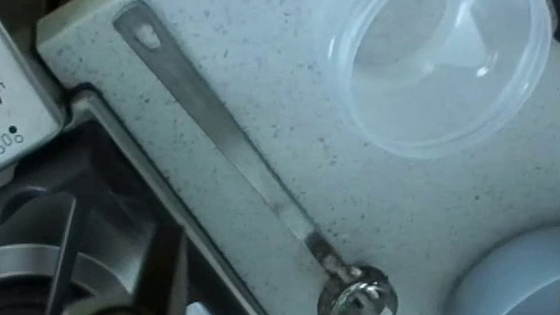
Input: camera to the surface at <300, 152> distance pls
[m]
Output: 0.458 meters
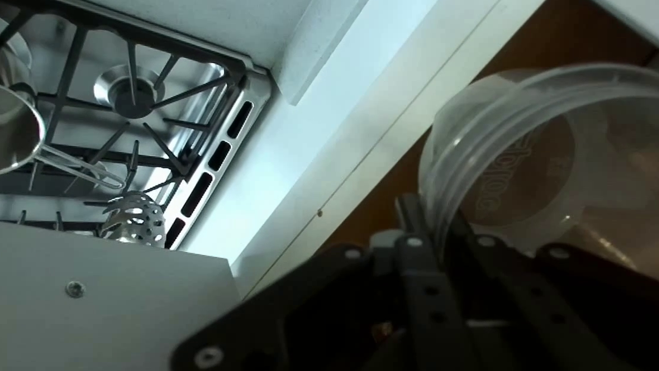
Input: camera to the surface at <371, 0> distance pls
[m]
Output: 0.697 meters
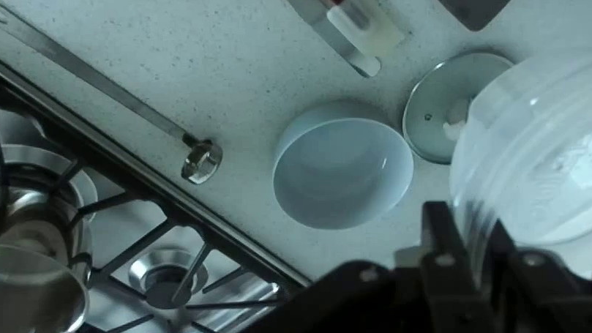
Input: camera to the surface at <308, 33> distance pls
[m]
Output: 0.610 meters
